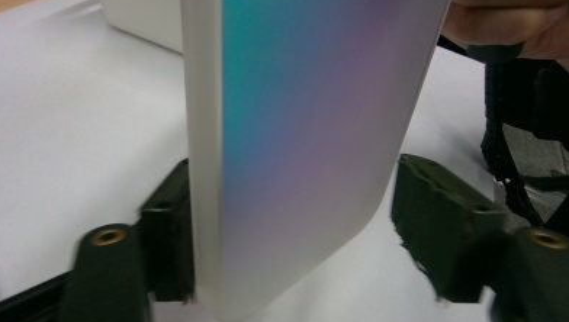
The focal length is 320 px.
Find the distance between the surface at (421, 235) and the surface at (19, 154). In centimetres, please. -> 25.6 cm
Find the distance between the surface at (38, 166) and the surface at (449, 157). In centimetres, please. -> 32.9 cm
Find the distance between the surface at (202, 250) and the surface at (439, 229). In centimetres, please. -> 5.8 cm
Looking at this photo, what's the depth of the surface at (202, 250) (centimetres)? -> 7.6 cm
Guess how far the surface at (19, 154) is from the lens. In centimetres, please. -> 21.3 cm
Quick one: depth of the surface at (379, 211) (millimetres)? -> 235 mm
